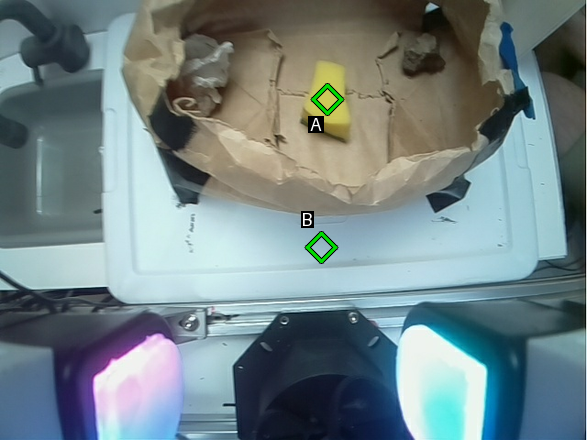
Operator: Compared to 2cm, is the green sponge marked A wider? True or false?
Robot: true
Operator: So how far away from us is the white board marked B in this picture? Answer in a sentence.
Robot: Looking through the camera, the white board marked B is about 27.7cm away.
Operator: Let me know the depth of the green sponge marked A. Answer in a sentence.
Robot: From the lens, the green sponge marked A is about 25.6cm away.
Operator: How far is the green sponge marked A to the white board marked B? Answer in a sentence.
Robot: The green sponge marked A and the white board marked B sit about 13.0cm from each other.
